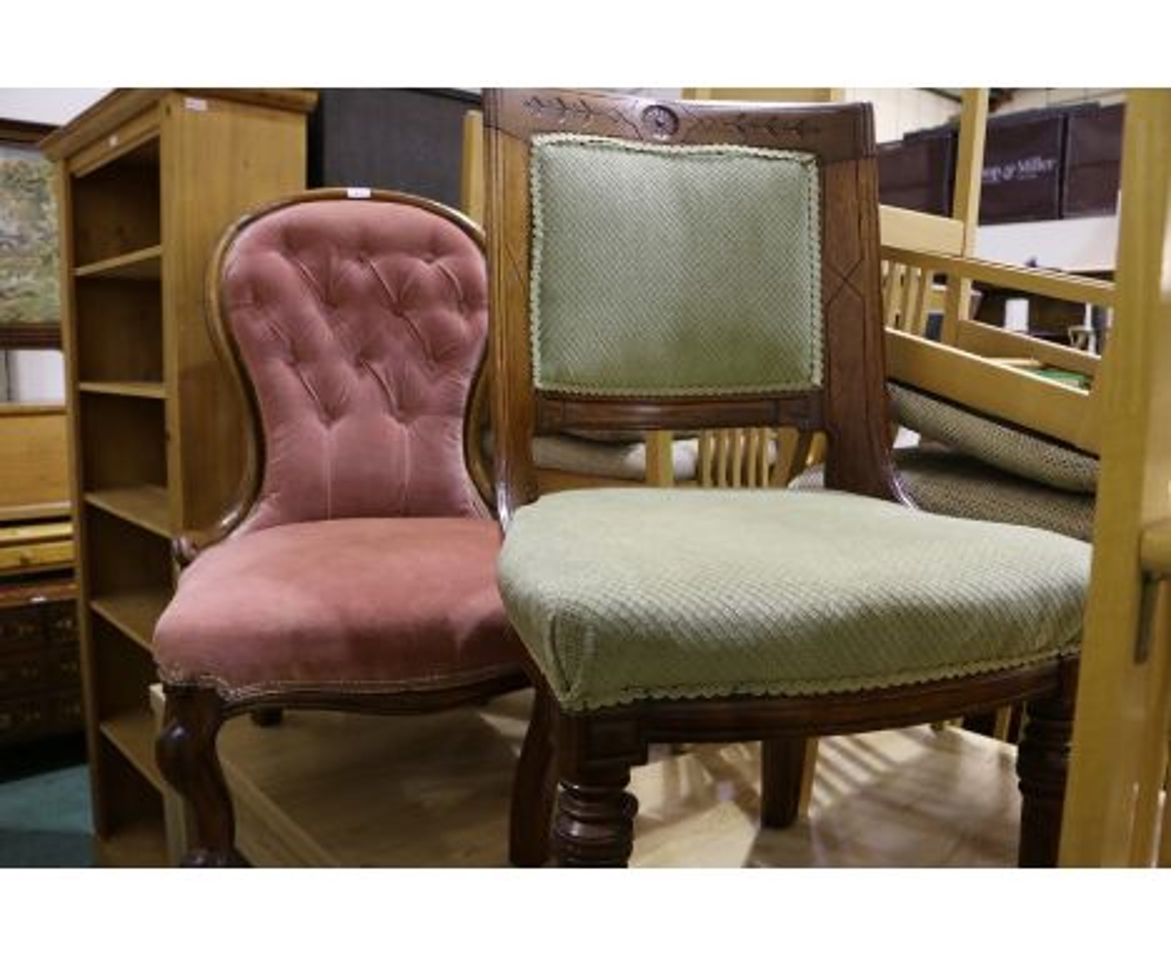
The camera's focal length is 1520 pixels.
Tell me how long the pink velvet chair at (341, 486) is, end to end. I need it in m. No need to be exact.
0.9 metres or so.
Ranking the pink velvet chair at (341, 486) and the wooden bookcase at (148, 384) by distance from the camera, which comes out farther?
The wooden bookcase lies farther out.
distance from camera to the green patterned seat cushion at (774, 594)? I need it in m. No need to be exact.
About 1.1 metres from the camera.
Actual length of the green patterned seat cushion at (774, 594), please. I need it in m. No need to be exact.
About 0.4 metres.
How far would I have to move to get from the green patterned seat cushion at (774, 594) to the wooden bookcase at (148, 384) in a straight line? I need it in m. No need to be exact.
They're about 1.6 metres apart.
